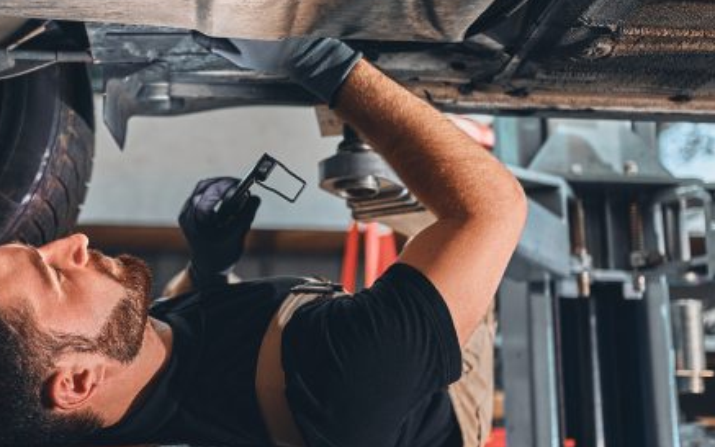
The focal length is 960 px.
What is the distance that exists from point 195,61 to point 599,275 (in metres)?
1.36

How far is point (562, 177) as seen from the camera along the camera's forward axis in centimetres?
243

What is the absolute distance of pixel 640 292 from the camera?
2501 mm

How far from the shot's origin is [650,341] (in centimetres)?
248

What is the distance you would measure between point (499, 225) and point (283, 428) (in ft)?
1.18

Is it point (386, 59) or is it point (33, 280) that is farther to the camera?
point (386, 59)

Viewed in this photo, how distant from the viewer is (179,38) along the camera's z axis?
1394mm

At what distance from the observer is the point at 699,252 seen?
261 inches

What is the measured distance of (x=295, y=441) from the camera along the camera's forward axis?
119 centimetres

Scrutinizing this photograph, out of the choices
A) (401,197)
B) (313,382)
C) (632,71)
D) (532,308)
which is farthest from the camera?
(532,308)

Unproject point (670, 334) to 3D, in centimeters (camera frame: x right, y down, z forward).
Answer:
(77, 28, 249)

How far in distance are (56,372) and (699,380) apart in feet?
6.59

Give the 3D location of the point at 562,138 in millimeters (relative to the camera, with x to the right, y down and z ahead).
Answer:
(518, -217, 2531)

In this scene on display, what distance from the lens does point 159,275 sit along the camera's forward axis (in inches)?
244

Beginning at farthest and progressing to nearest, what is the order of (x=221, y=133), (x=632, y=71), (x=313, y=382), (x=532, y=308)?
(x=221, y=133)
(x=532, y=308)
(x=632, y=71)
(x=313, y=382)

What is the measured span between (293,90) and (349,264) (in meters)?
1.56

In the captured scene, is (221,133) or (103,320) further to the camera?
(221,133)

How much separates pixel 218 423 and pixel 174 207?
190 inches

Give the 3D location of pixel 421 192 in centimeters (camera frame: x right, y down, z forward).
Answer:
(8, -4, 120)

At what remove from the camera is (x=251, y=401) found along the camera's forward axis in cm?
121

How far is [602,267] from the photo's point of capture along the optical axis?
2568 millimetres

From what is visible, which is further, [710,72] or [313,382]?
[710,72]

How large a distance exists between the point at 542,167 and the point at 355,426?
1.51m
